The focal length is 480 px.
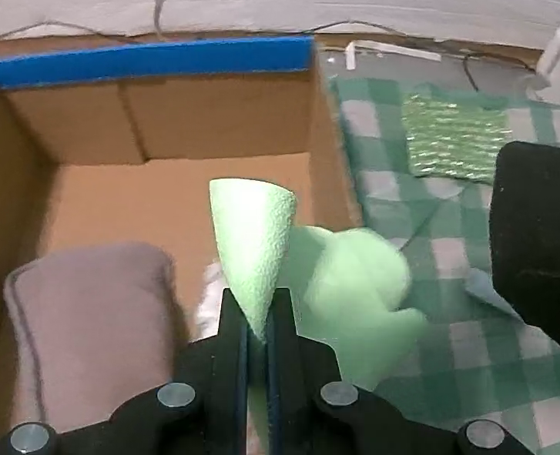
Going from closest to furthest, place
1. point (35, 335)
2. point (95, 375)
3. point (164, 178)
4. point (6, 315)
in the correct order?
point (95, 375) < point (35, 335) < point (6, 315) < point (164, 178)

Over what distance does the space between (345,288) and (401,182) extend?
237 mm

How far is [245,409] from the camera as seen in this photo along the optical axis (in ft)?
0.267

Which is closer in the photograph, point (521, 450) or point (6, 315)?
point (521, 450)

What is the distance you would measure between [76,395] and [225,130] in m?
0.202

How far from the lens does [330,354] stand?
0.098m

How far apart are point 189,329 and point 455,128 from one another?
27.0cm

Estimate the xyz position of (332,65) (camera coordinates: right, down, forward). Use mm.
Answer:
(115, -342, 964)

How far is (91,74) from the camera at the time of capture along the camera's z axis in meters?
0.273

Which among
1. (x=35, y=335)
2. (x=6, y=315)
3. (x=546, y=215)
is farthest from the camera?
(x=6, y=315)

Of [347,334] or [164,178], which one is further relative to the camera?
[164,178]

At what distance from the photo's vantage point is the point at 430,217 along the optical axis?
1.135 feet

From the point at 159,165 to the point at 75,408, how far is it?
198 millimetres

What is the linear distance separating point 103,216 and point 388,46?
858 millimetres

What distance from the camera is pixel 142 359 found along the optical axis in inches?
9.19

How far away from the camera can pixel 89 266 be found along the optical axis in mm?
282

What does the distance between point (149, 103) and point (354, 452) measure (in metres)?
0.279

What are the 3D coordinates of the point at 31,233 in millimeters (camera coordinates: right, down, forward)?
(-184, 8, 318)

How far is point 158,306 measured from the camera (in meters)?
0.264

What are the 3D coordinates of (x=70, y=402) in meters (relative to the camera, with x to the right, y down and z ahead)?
(-0.106, 0.093, 0.217)

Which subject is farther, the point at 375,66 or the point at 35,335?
the point at 375,66

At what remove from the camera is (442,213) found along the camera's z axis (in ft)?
1.158

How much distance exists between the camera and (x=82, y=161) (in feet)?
1.138
